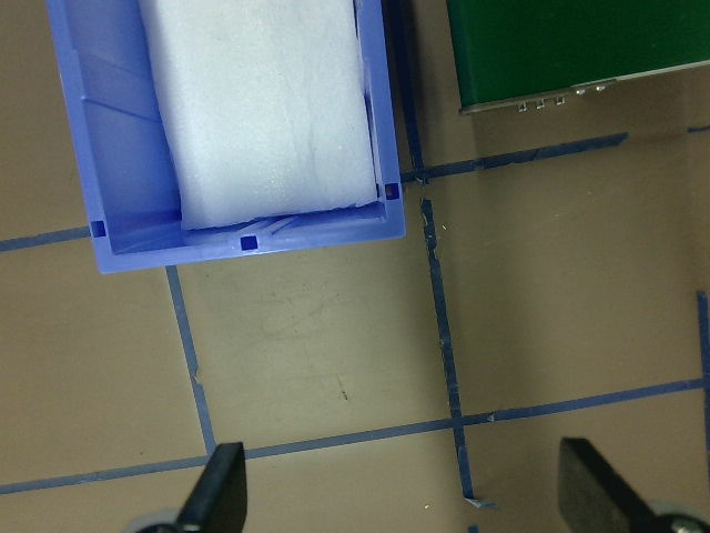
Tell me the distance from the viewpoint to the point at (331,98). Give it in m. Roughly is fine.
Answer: 0.42
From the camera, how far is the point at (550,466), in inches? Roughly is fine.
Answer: 20
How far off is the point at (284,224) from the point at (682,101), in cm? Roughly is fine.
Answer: 36
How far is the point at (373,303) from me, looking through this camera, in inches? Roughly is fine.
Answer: 19
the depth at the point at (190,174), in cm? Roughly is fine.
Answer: 43
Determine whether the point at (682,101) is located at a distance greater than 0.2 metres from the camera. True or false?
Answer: True.
